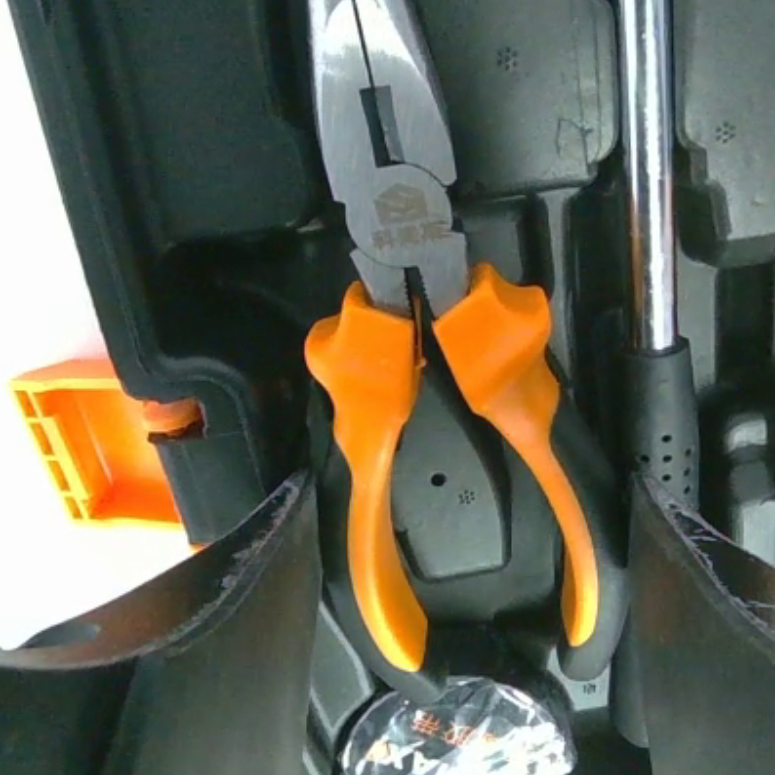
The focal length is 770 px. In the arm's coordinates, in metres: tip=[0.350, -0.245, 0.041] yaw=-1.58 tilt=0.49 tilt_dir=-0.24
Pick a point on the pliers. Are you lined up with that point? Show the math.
Pliers: at (373, 416)
Where the gripper would land: (477, 466)
Gap right in the picture: about -0.019 m
Gap up in the picture: about 0.021 m
Picture right, in the arm's axes = (cos(yaw), sin(yaw)) = (cos(-1.58), sin(-1.58)) = (-0.009, -1.000)
Picture up, in the arm's axes = (-sin(yaw), cos(yaw)) = (1.000, -0.009)
Move = gap right * picture right + gap up * picture up = -0.019 * (-0.009, -1.000) + 0.021 * (1.000, -0.009) = (0.021, 0.019) m
New position = tip + move = (0.350, -0.245) + (0.021, 0.019) = (0.371, -0.226) m
Distance to move = sqrt(0.021^2 + 0.019^2) = 0.028 m
Lined up (within 0.02 m)? 0.028 >= 0.02, so no
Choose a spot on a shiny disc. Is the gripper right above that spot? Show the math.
Shiny disc: at (457, 760)
Where the gripper would land: (477, 466)
Gap right in the picture: about -0.006 m
Gap up in the picture: about -0.075 m
Picture right, in the arm's axes = (cos(yaw), sin(yaw)) = (cos(-1.58), sin(-1.58)) = (-0.009, -1.000)
Picture up, in the arm's axes = (-sin(yaw), cos(yaw)) = (1.000, -0.009)
Move = gap right * picture right + gap up * picture up = -0.006 * (-0.009, -1.000) + (-0.075) * (1.000, -0.009) = (-0.075, 0.007) m
New position = tip + move = (0.350, -0.245) + (-0.075, 0.007) = (0.275, -0.238) m
Distance to move = sqrt((-0.075)^2 + 0.007^2) = 0.075 m
Lined up (within 0.02 m)? 0.075 >= 0.02, so no
